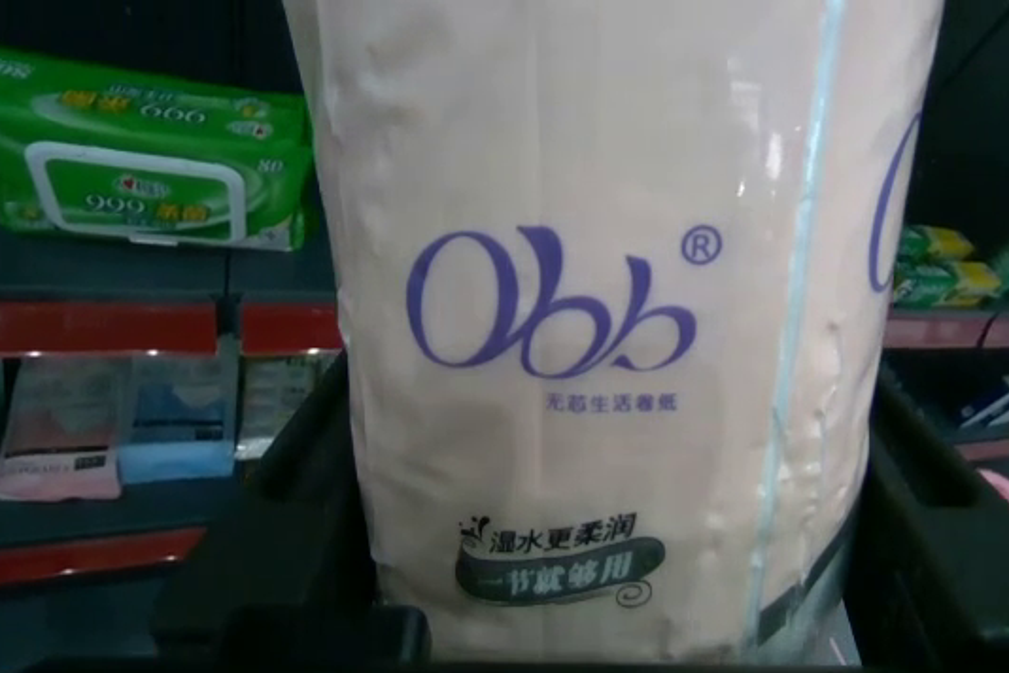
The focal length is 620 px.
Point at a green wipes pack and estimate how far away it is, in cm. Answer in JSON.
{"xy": [123, 154], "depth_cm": 37.0}
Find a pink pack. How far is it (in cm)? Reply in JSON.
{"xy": [57, 462], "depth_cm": 67.1}
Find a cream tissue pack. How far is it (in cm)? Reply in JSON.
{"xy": [615, 167], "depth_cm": 5.9}
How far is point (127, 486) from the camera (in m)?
0.705
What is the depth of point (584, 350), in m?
0.064
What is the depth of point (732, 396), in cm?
6.8
